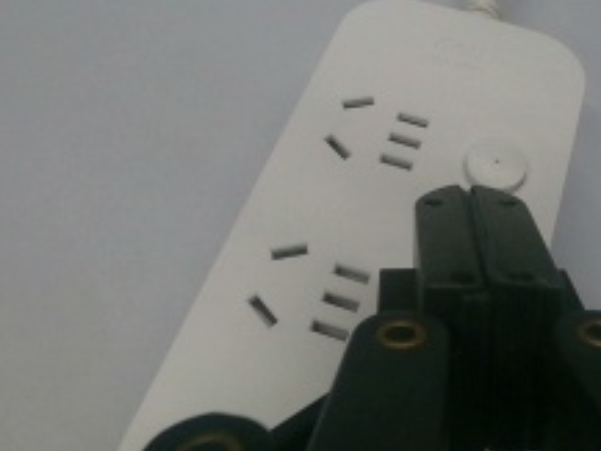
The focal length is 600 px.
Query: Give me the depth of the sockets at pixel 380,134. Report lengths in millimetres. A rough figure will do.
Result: about 140 millimetres
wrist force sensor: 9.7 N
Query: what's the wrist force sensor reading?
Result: the wrist force sensor reads 9.7 N.
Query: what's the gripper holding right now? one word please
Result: nothing
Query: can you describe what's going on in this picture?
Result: a white power strip with slotted outlets and a round button lies on a plain greyish surface. a dark gripper with brass-coloured rings at its joints reaches in from the bottom right, with its jaws closed near the button.
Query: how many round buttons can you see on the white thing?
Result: just one
